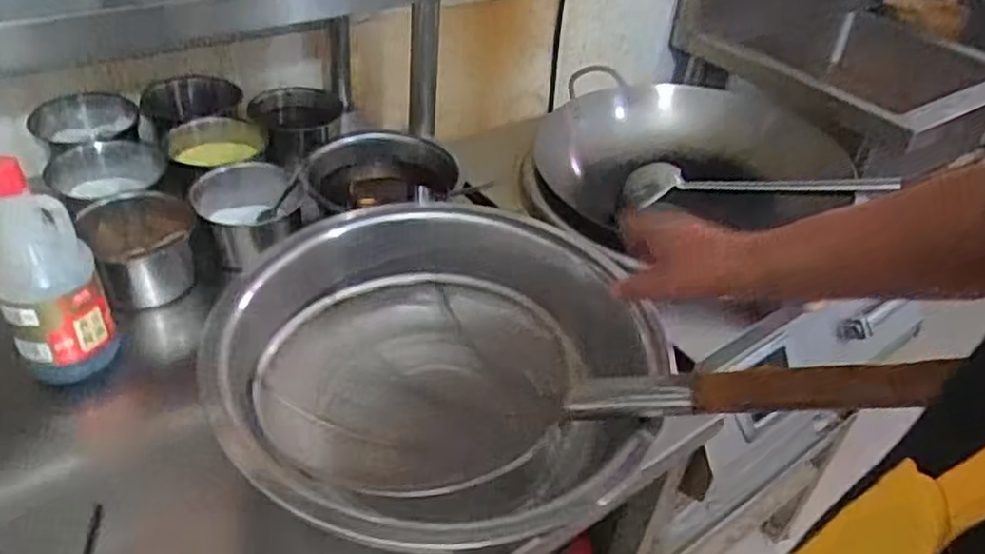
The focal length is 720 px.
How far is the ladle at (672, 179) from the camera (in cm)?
99.8
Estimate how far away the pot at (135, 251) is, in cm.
79.8
